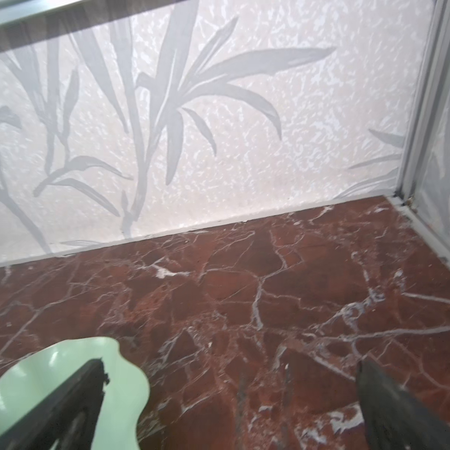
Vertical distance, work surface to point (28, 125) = 24.3 cm
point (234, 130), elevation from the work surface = 15.7 cm
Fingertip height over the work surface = 22.3 cm
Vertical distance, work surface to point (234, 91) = 21.7 cm
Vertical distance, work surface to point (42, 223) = 5.9 cm
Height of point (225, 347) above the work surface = 0.0 cm
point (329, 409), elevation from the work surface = 0.0 cm
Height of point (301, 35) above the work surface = 26.7 cm
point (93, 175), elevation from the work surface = 13.4 cm
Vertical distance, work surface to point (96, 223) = 3.2 cm
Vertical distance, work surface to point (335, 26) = 26.7 cm
